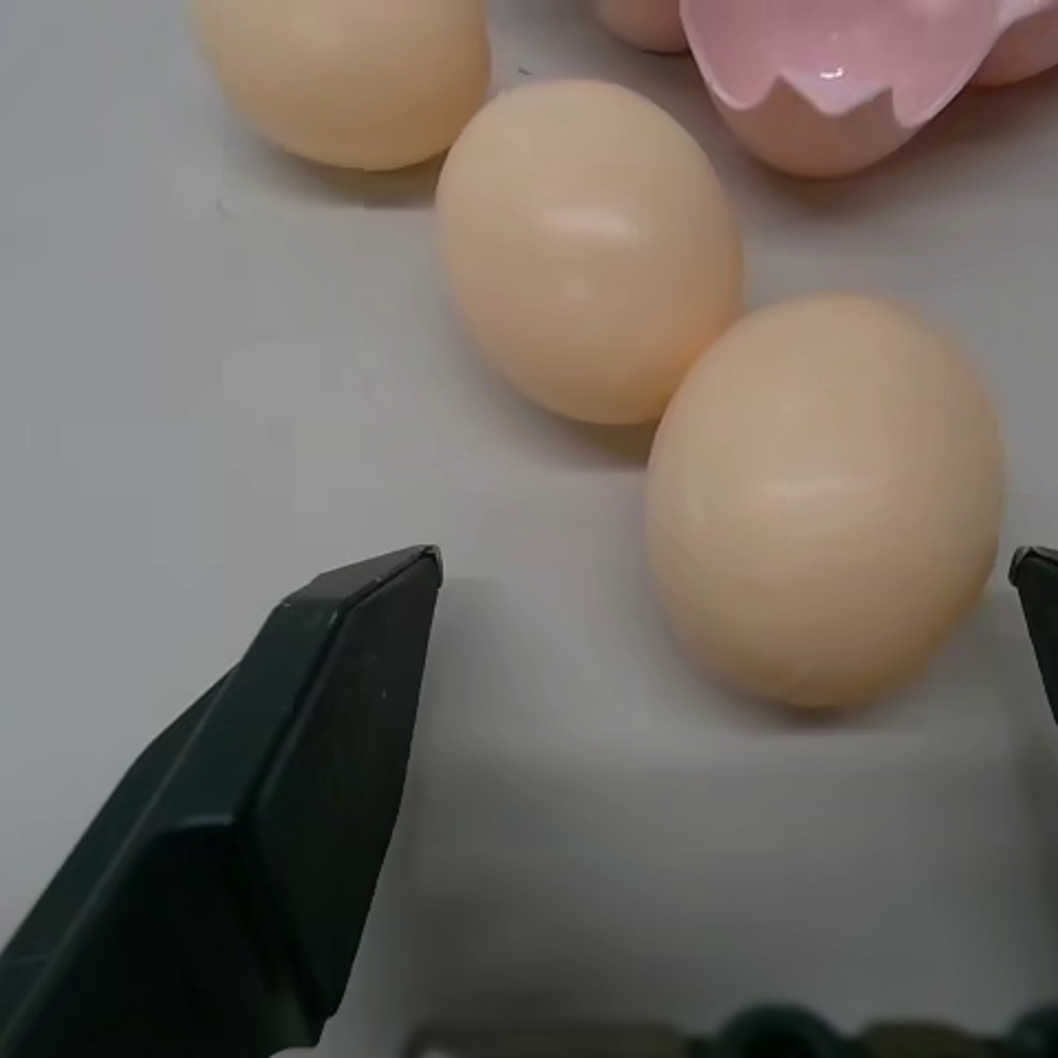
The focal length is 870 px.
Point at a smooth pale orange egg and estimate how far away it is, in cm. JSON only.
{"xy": [353, 82], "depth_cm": 12.6}
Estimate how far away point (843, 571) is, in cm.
8.3
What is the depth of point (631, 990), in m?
0.086
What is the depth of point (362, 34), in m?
0.123
